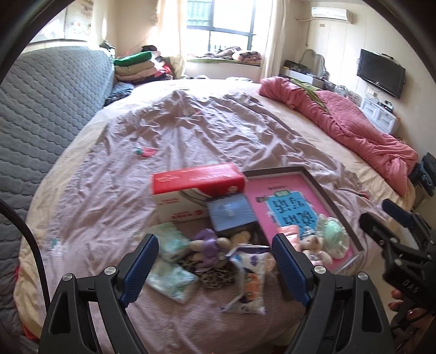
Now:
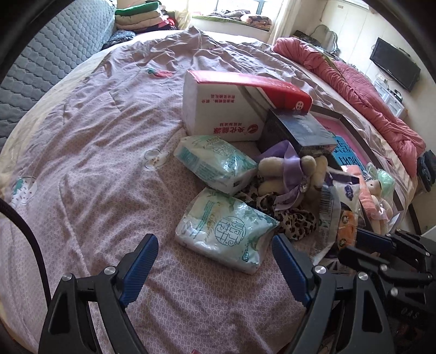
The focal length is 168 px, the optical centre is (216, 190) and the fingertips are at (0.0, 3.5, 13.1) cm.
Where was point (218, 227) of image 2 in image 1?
[163, 279]
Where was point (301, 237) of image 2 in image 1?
[220, 287]
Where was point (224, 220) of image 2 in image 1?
[166, 275]
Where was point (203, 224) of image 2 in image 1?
[158, 276]
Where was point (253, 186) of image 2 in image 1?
[189, 256]
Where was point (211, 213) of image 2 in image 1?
[162, 271]
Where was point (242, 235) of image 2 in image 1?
[173, 284]
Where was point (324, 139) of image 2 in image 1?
[243, 220]
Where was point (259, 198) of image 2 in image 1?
[190, 264]
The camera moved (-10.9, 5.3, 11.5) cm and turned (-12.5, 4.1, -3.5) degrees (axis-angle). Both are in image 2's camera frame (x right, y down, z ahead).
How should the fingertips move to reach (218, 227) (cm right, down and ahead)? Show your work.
Same point in image 1: (163, 279)
Lens distortion: too large to triangulate
Depth ≈ 13.3 cm
Right of the camera = (x − centre x) × depth / focal length = (218 − 216) × 13.3 / 168 = 0.2 cm
Down from the camera = (y − centre y) × depth / focal length = (227 − 190) × 13.3 / 168 = 2.9 cm
Offset = (right, down, depth) − fingertips = (0.2, 2.9, 13.3) − (0.0, 3.5, 13.1) = (0.2, -0.6, 0.2) cm
Would closing now pinch that exact spot? yes
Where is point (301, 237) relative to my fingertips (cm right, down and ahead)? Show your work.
Same point in image 1: (220, 287)
Lens distortion: too large to triangulate
Depth ≈ 15.4 cm
Right of the camera ≈ 8.9 cm
Down from the camera ≈ 5.0 cm
Offset = (right, down, depth) − fingertips = (8.9, 5.0, 15.4) − (0.0, 3.5, 13.1) = (8.9, 1.5, 2.3) cm
Would closing now pinch that exact spot? no
